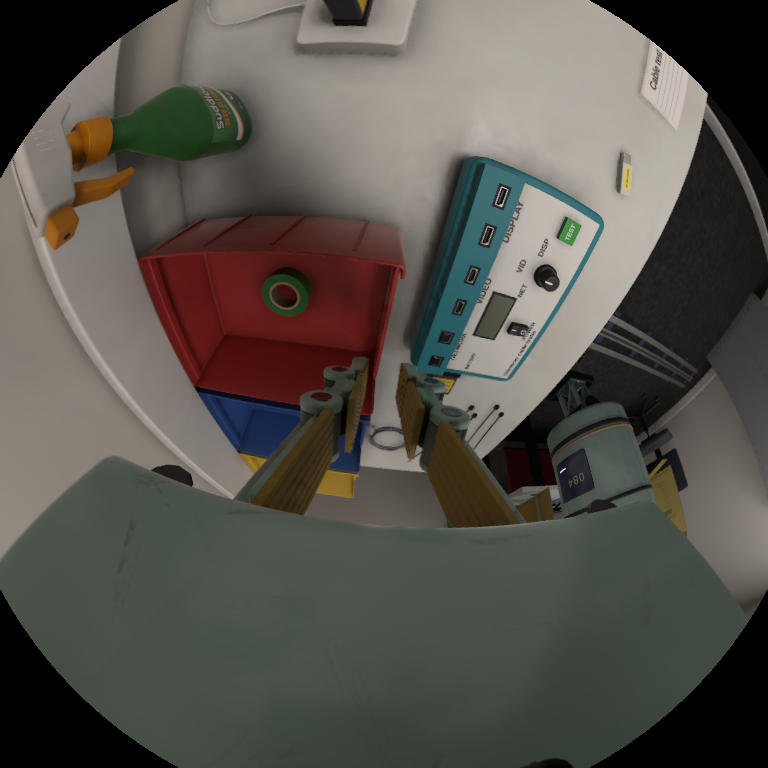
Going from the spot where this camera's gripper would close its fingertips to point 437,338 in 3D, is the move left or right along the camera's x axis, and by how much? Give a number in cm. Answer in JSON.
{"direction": "right", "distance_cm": 6.3}

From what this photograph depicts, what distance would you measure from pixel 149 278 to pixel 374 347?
0.309m

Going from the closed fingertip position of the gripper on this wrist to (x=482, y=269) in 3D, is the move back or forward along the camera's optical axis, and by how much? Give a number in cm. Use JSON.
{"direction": "forward", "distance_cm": 2.4}

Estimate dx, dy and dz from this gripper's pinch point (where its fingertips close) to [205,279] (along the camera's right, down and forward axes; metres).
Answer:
(-0.241, -0.145, 0.079)

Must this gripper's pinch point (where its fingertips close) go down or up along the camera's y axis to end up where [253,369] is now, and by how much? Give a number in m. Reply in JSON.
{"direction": "up", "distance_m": 0.023}

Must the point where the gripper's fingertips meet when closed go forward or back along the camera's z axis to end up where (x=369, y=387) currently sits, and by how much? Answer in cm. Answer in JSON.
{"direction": "forward", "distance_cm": 14.9}

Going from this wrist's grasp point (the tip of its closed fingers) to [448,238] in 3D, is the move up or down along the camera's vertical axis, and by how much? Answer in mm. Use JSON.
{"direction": "up", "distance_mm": 142}

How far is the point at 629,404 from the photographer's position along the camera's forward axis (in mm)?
1740

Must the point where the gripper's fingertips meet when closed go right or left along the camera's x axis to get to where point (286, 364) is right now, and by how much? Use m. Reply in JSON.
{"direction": "left", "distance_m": 0.136}

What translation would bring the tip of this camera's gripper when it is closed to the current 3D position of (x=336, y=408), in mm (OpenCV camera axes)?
(-21, 8, -80)

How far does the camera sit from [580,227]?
0.570 ft

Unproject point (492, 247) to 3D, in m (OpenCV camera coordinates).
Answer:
(0.100, -0.126, 0.205)

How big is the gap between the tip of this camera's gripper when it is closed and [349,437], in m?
0.070

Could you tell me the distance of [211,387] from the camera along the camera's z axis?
306mm

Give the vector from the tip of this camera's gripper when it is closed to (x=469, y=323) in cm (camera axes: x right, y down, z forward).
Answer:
(10.1, -7.4, 9.1)

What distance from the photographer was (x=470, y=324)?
292mm

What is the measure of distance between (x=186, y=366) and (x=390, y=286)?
0.280 metres

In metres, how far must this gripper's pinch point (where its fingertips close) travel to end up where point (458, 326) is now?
0.135

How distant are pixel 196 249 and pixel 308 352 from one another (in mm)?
224

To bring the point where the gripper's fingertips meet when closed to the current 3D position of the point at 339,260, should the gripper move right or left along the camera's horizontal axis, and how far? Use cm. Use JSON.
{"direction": "left", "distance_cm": 5.0}
